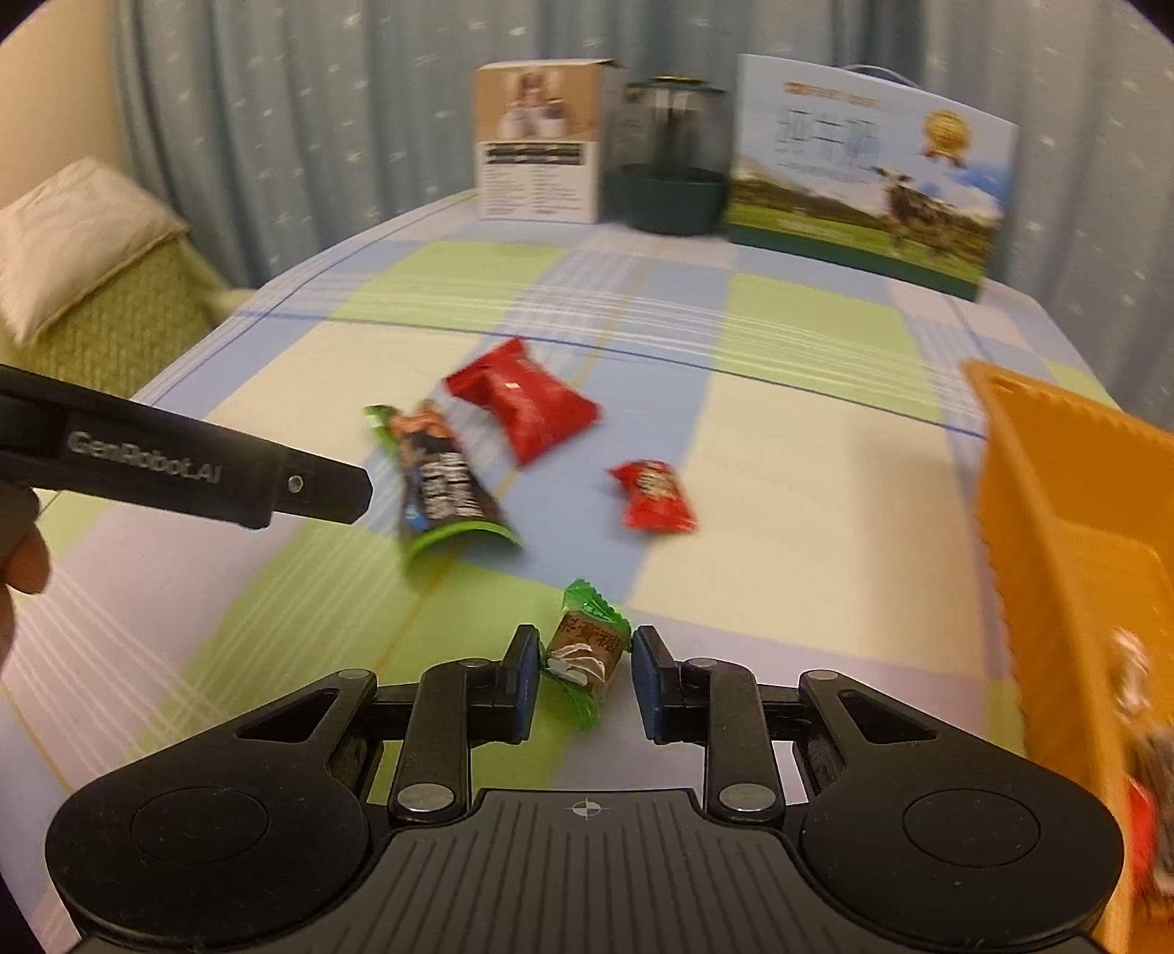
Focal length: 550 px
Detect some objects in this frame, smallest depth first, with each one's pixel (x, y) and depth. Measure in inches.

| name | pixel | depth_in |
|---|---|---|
| black green snack packet | [588, 643] | 5.6 |
| black green snack packet | [444, 498] | 8.0 |
| red snack packet | [657, 502] | 8.4 |
| red snack packet | [537, 411] | 9.8 |
| brown white cardboard box | [542, 128] | 18.2 |

